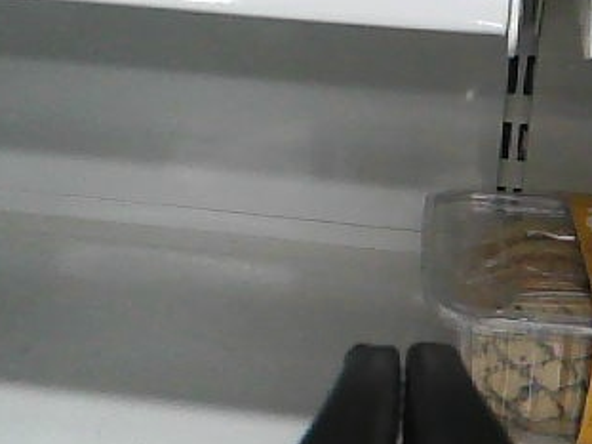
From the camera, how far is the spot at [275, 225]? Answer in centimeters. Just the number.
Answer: 71.5
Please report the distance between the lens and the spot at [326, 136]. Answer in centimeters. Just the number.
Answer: 67.6
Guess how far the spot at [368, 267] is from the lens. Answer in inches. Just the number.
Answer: 26.7
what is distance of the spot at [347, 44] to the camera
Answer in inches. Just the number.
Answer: 25.3
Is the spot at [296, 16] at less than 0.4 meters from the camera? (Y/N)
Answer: Y
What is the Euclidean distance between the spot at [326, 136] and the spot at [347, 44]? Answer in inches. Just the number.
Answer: 2.8
